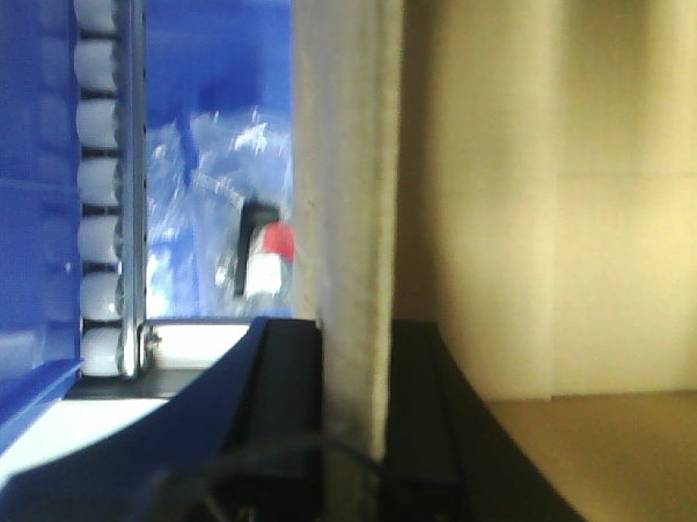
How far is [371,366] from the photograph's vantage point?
0.08 meters

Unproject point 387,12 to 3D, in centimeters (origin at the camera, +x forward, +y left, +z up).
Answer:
(7.3, -0.5, 3.2)

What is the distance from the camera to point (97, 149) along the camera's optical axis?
0.37 m

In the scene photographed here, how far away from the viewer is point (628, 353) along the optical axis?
33.5cm

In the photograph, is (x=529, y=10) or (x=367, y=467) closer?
(x=367, y=467)

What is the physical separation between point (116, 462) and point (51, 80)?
332 millimetres

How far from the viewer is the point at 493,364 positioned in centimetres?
32.7

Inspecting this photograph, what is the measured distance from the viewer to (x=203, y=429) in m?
0.08

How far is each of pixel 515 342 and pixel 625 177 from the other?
109 mm

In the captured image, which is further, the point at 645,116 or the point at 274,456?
the point at 645,116

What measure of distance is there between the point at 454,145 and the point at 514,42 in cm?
6.3

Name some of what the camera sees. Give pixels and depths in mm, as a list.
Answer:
- white roller track (98, 181): 373 mm

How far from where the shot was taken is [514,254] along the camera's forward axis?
0.32m

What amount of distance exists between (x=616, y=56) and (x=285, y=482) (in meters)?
0.32

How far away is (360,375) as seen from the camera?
0.08m

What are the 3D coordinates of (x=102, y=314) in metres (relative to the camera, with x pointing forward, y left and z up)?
(0.357, 0.153, -0.033)

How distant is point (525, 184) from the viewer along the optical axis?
0.32 m

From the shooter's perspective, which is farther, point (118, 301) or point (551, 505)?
point (118, 301)
